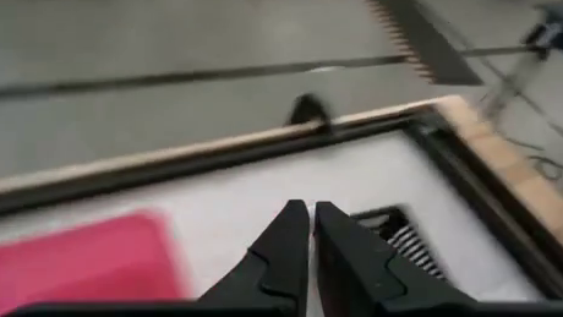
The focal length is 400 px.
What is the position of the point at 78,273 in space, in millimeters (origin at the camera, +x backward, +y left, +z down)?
(-318, 164, 93)

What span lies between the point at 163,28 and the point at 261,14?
0.627 meters

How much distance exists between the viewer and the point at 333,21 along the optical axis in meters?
2.495

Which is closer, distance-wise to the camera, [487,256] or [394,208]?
[394,208]

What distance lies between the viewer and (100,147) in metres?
1.435

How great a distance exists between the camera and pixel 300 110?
52.9 cm

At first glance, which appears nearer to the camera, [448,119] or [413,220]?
[413,220]

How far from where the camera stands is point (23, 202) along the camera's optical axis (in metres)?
0.340

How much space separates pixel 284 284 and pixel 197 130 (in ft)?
5.215

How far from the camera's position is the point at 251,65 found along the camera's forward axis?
6.506 ft

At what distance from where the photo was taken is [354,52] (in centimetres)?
232.8

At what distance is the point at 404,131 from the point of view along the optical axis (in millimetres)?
568

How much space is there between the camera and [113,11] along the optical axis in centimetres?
197.7

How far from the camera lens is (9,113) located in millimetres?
1425

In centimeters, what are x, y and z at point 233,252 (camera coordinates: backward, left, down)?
(-38.0, 4.6, 9.0)

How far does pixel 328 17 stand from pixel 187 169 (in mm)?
2325

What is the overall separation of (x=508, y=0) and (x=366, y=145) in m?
3.852

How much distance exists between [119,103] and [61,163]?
355 millimetres

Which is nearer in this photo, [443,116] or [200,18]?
[443,116]

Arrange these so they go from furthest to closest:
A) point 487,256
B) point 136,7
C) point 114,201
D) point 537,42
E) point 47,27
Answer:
point 136,7 → point 47,27 → point 537,42 → point 487,256 → point 114,201

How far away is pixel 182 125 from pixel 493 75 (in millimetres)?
2098

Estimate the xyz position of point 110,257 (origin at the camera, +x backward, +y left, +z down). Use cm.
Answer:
(-32.4, 14.0, 8.1)

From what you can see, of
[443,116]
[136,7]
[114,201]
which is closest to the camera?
[114,201]
